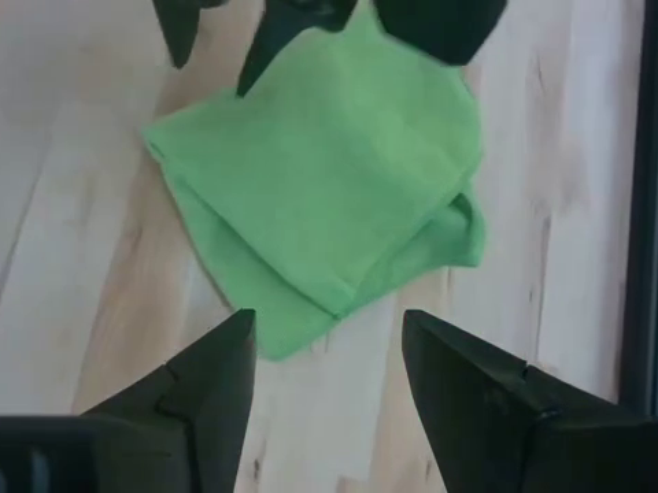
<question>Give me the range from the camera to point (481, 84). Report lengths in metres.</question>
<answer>0.352 metres</answer>
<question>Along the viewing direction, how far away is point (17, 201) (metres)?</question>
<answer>0.203 metres</answer>
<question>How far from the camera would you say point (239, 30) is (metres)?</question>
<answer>0.264 metres</answer>
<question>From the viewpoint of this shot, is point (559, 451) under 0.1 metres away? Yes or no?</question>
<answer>Yes</answer>
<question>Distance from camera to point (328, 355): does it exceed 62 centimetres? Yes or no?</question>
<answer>No</answer>
